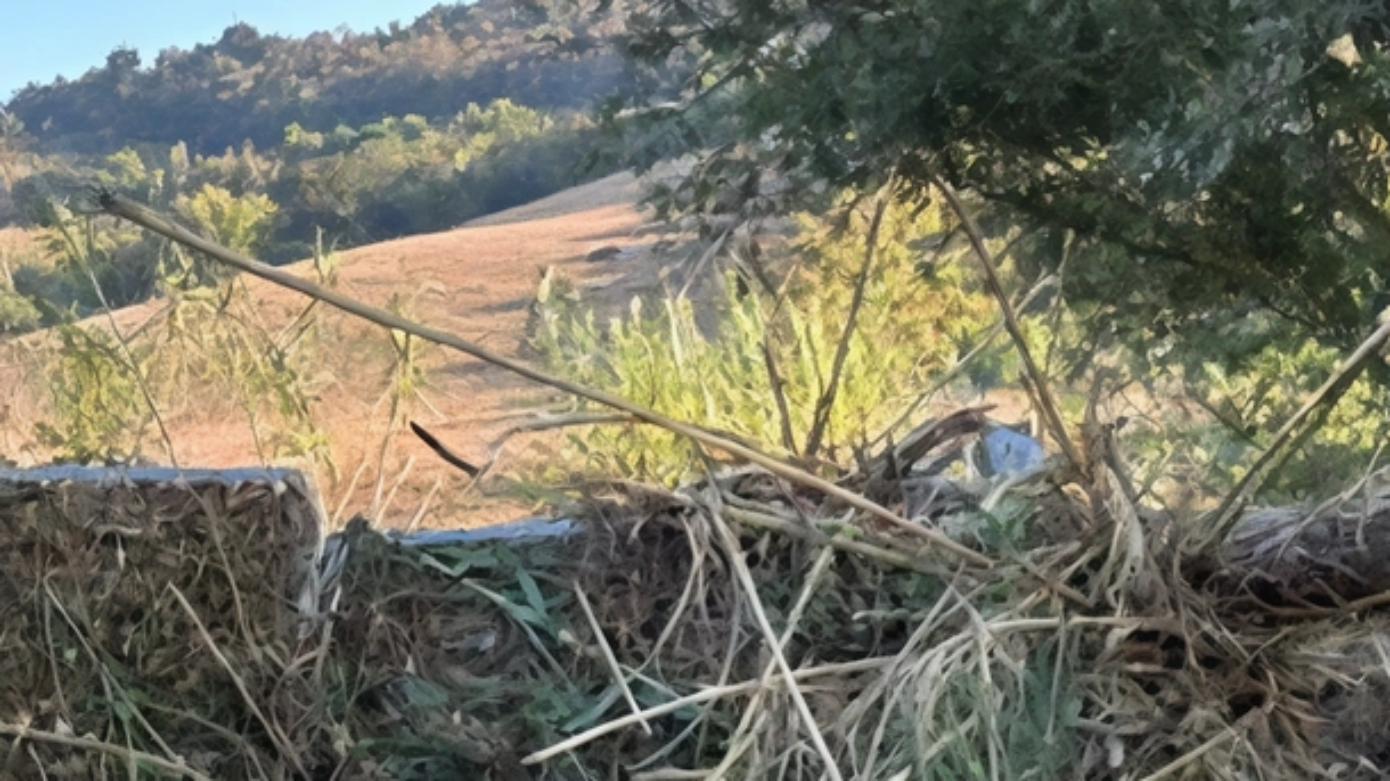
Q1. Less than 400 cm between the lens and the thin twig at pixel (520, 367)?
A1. yes

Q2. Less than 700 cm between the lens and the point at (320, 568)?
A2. yes

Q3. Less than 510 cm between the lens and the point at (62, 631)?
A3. yes

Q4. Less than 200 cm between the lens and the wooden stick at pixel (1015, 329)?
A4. no

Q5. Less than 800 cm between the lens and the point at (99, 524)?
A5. yes

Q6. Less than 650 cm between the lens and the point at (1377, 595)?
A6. yes

